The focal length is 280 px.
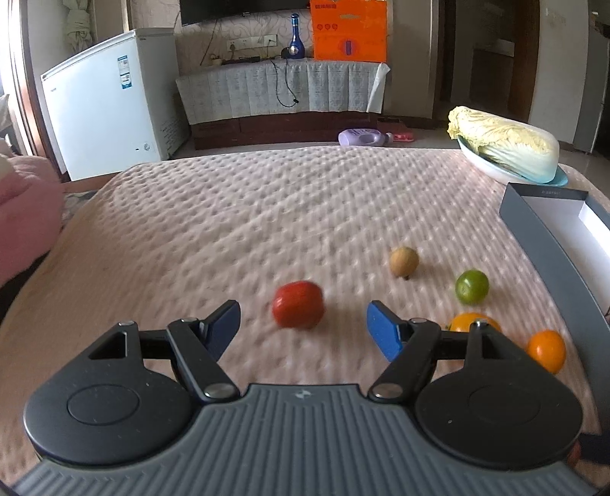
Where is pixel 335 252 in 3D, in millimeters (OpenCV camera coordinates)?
(27, 11, 245)

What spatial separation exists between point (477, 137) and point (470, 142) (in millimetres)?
21

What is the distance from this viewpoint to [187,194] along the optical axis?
33.2 centimetres

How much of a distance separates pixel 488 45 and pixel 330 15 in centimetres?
237.1

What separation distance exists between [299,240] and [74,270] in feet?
0.80

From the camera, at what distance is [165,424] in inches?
1.72

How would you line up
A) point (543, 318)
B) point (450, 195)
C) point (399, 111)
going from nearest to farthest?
point (543, 318) < point (450, 195) < point (399, 111)

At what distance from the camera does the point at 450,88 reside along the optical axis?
2675 millimetres

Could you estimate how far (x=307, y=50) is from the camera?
5.116 feet

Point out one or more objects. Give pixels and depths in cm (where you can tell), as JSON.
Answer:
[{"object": "pink plush toy", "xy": [23, 201]}, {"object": "red tomato", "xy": [298, 304], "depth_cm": 17.5}, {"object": "plate", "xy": [488, 168], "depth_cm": 32.0}, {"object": "white freezer", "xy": [110, 115], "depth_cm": 125.8}, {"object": "covered cabinet", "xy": [281, 89], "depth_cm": 143.9}]

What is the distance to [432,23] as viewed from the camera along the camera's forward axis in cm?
140.1

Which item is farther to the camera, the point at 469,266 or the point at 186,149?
the point at 186,149

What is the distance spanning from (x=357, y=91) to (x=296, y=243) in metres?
1.49

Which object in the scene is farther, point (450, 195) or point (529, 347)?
point (450, 195)

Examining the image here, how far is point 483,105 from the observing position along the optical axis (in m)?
2.50

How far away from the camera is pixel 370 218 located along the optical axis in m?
0.28

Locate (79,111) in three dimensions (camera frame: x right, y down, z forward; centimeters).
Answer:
(-137.2, -77.9, 119.4)

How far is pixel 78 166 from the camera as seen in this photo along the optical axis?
56.20 inches
